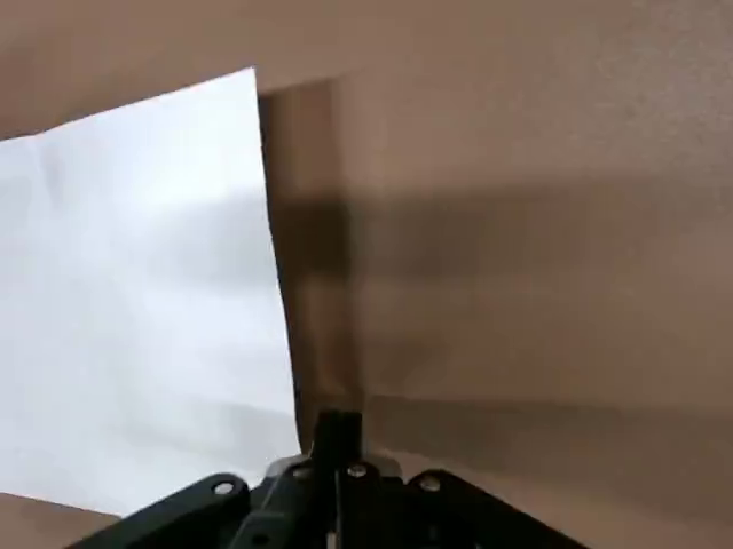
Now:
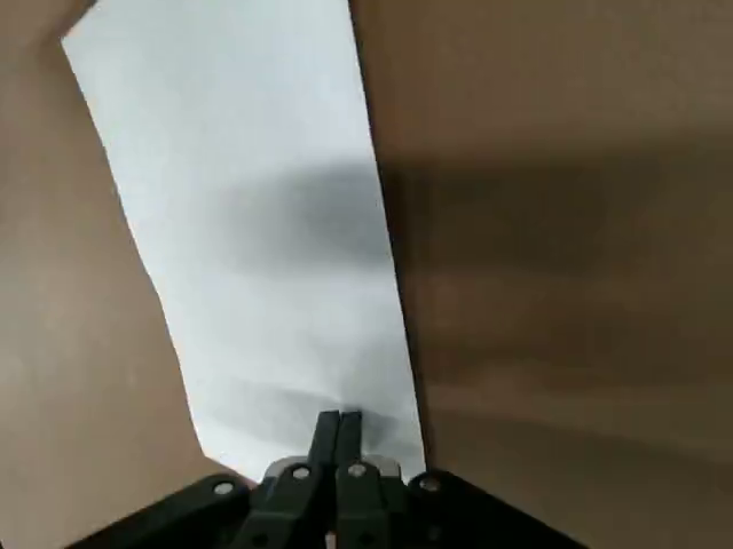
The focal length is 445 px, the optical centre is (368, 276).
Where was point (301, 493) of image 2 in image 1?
on the gripper
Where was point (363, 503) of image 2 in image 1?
on the gripper
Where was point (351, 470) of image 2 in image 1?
on the gripper
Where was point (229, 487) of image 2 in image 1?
on the gripper
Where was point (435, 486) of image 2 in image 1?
on the gripper
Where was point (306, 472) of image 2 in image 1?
on the gripper
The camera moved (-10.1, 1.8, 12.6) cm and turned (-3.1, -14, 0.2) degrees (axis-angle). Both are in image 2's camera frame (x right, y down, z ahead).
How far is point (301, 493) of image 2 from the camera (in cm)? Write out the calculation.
Match in image 1: it moves with the camera, so can't triangulate
Depth ≈ 10.0 cm
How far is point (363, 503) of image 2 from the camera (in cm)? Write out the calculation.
Match in image 1: it moves with the camera, so can't triangulate
Depth ≈ 9.1 cm
